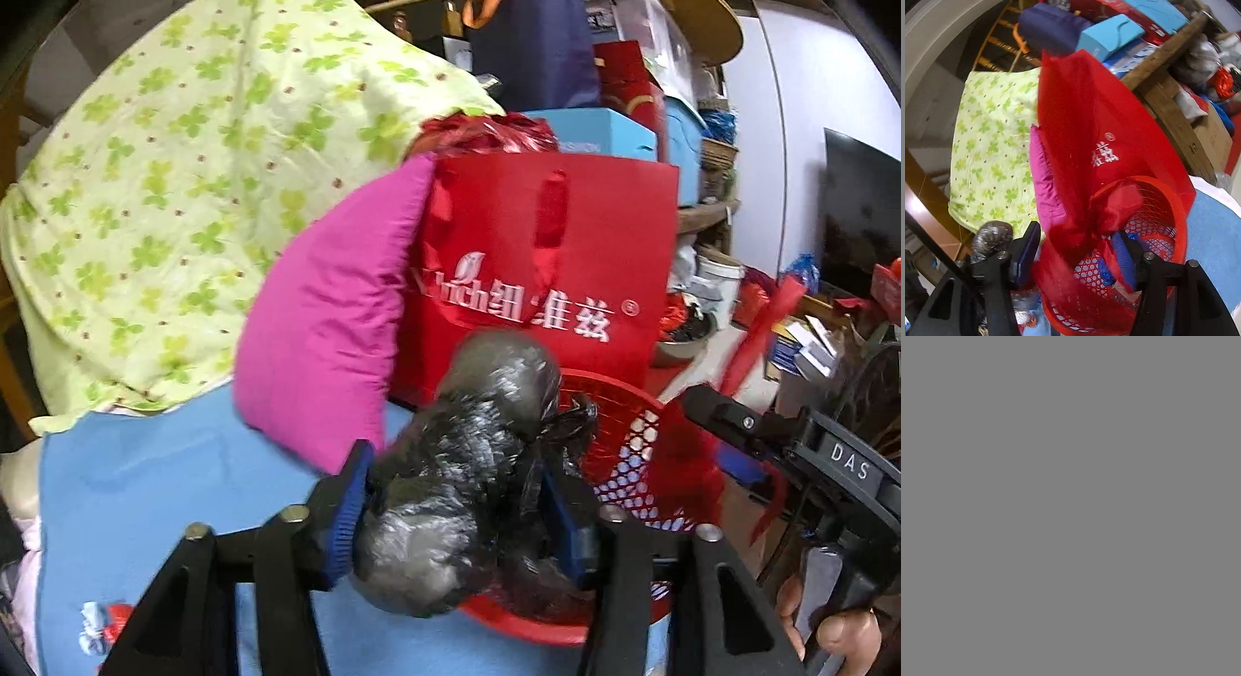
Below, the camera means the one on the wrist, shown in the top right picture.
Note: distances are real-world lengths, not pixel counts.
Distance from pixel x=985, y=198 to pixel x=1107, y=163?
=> 1164 mm
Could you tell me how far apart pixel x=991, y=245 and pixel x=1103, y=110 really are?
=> 211 mm
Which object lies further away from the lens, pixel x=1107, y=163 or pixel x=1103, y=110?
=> pixel x=1107, y=163
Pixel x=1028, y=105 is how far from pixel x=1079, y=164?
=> 633 mm
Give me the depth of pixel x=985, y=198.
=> 1114 mm
